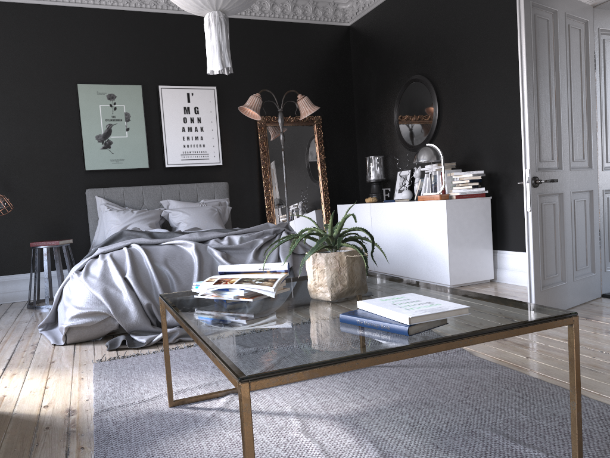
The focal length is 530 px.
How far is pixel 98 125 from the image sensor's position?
6574 mm

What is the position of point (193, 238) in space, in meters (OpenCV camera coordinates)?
(-1.00, -0.01, 4.72)

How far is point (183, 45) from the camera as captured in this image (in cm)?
698

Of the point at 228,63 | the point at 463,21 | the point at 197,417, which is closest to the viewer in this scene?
the point at 197,417

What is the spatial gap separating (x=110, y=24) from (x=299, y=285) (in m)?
5.57

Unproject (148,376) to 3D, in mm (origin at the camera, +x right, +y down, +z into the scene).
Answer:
(-920, 802, 3107)

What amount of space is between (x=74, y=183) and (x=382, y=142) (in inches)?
160

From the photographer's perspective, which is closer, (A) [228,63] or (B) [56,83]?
(A) [228,63]

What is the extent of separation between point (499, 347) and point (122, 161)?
205 inches

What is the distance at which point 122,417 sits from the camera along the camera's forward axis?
250cm

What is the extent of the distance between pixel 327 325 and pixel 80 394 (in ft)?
6.08

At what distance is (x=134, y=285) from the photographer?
4.05 meters

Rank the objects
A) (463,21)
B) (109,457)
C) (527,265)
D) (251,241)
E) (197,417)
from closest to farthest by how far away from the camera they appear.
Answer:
(109,457)
(197,417)
(527,265)
(251,241)
(463,21)

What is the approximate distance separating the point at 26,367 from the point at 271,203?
4.35 m

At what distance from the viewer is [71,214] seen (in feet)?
21.5

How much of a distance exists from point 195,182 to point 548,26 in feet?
15.3

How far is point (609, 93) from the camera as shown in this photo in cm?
445

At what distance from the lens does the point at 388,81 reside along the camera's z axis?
708 centimetres

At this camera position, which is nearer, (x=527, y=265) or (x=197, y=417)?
(x=197, y=417)

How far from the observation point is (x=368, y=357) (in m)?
1.36

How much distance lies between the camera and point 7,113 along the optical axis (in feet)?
20.4

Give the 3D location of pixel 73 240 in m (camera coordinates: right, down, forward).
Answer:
(-2.88, 0.01, 6.56)

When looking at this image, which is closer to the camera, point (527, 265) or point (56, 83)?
point (527, 265)
